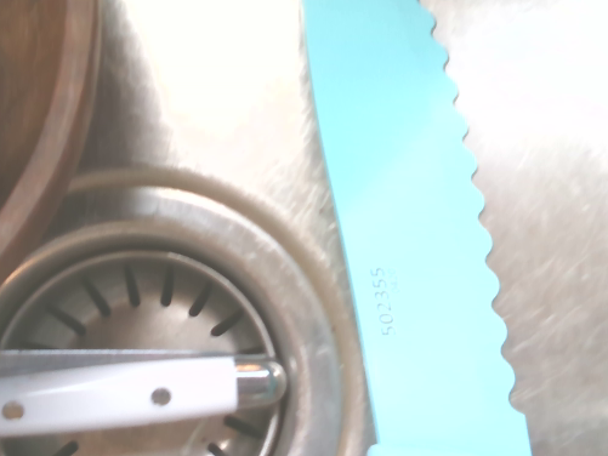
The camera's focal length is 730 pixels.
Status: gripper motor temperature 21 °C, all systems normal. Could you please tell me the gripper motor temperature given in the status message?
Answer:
21 °C
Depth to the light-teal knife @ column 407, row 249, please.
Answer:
184 millimetres
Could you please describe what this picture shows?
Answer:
A teal serrated blade lies in a metal sink beside a drain strainer, with a white riveted handle over the drain and part of a brown, curved-rimmed object at the upper left.
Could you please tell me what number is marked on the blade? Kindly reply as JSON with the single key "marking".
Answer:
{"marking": "502355"}
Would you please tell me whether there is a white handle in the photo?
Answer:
Yes, there is.
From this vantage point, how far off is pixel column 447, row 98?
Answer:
193 millimetres
